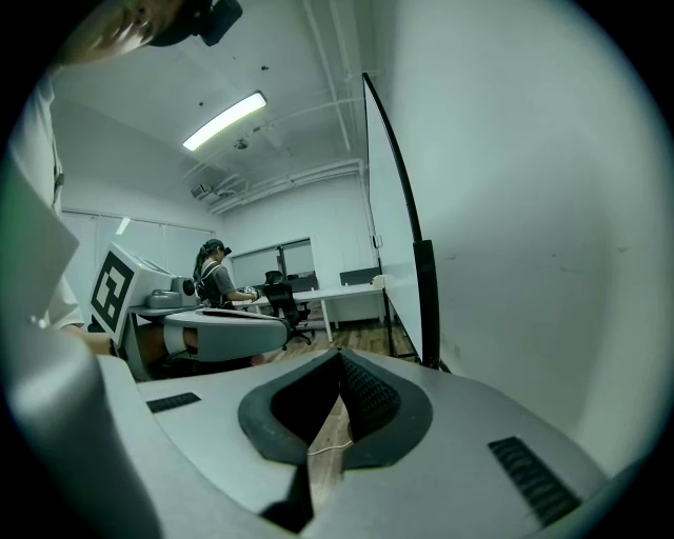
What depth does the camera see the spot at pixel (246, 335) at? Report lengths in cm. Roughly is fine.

11 centimetres

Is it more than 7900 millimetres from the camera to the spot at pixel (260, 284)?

Nope

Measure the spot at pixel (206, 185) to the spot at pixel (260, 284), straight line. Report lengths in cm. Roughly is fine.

257 centimetres

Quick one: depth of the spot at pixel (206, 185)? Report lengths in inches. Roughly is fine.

106 inches

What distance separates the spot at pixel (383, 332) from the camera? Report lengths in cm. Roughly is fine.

230 centimetres

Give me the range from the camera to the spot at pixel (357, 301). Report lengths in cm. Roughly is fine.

280 centimetres

